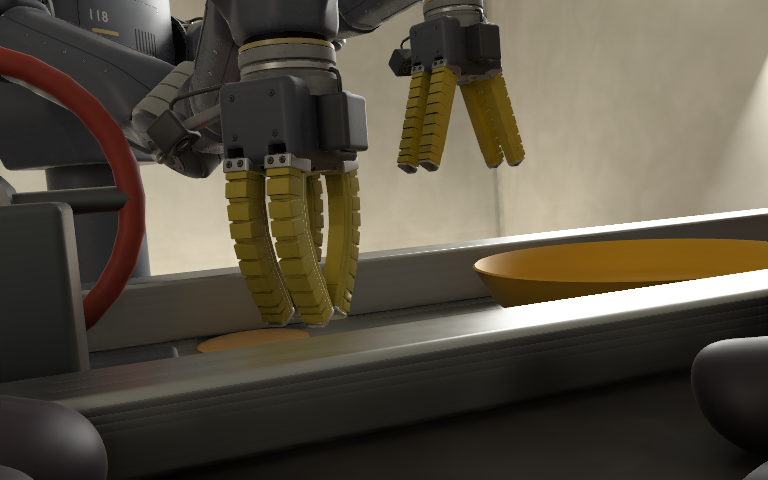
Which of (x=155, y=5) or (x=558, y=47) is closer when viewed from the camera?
(x=155, y=5)

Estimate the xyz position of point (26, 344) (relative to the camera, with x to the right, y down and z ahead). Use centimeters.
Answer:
(-16.1, 4.7, 31.3)

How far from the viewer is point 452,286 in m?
0.770

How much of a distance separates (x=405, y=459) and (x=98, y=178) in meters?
1.007

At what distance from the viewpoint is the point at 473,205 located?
22.046 ft

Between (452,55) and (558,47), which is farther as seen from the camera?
(558,47)

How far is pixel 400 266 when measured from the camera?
0.748 meters

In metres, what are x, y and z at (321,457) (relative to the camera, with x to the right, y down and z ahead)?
(-0.024, 0.083, 0.264)

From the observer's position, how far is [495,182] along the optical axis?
678.7cm

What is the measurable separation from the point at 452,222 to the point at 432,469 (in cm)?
644.4

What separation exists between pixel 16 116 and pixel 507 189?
584.3 centimetres

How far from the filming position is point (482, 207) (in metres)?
6.753

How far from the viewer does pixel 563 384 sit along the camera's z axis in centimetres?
30.9

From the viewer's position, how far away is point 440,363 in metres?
0.288

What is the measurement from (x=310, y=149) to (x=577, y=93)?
17.639ft

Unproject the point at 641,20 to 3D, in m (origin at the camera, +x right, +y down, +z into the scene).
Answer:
(1.743, -1.486, 4.711)

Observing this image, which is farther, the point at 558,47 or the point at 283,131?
the point at 558,47

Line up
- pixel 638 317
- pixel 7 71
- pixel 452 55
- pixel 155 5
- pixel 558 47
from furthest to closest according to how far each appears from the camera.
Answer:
pixel 558 47 → pixel 155 5 → pixel 452 55 → pixel 7 71 → pixel 638 317

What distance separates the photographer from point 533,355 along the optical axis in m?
0.303

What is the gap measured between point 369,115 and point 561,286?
5.927m

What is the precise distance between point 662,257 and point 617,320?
44.8cm

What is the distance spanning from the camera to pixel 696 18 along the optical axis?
13.985 feet

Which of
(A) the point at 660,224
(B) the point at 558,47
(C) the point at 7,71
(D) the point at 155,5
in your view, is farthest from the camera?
(B) the point at 558,47
